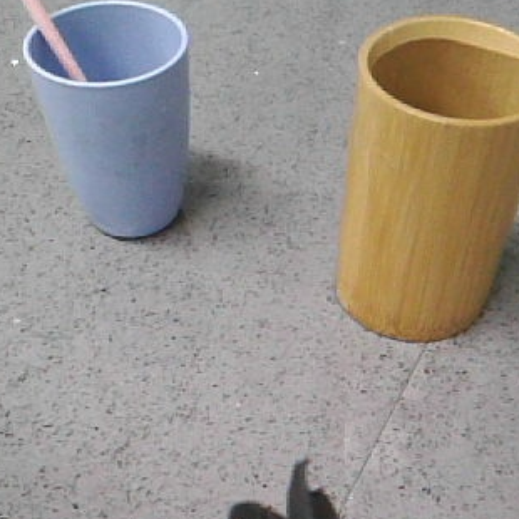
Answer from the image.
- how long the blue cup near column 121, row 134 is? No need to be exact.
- 12 cm
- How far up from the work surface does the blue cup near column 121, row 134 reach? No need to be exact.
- 11 cm
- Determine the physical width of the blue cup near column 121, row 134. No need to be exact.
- 7 cm
